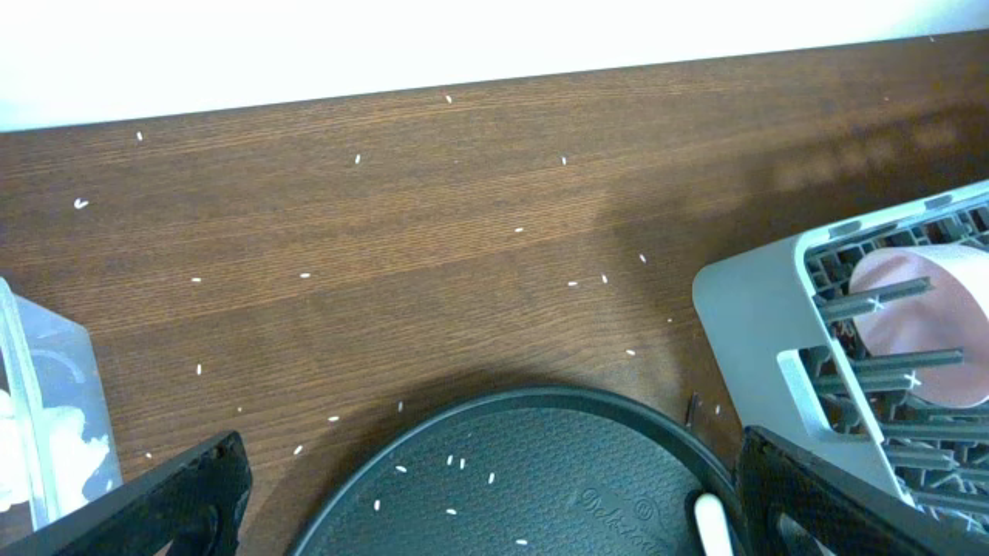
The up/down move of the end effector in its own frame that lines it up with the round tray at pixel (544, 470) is 19.9 cm down.
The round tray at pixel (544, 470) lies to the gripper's right.
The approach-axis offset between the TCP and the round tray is 18.2 cm.
